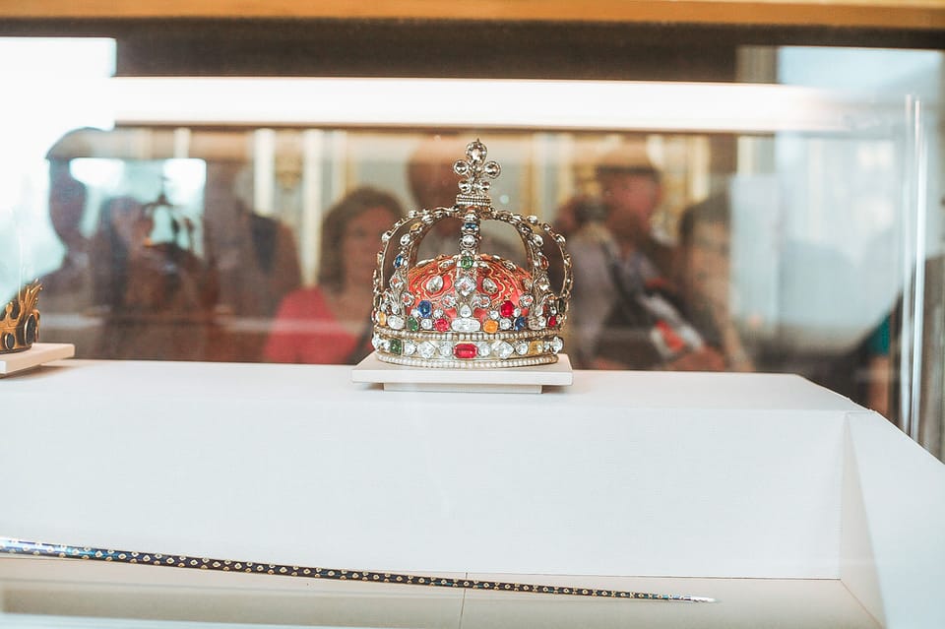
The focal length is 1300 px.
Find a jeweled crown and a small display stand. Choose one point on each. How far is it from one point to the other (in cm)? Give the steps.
Jeweled crown: pixel (469, 287), depth ~ 132.0 cm
Small display stand: pixel (464, 378), depth ~ 128.5 cm
Offset across the image ~ 9.0 cm
Depth offset = 132.0 - 128.5 = 3.5 cm
Distance = sqrt(offset across the image**2 + depth offset**2) = sqrt(9.0**2 + 3.5**2) = 9.7 cm
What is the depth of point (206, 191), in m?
1.80
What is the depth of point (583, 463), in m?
1.24
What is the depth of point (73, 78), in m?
1.63
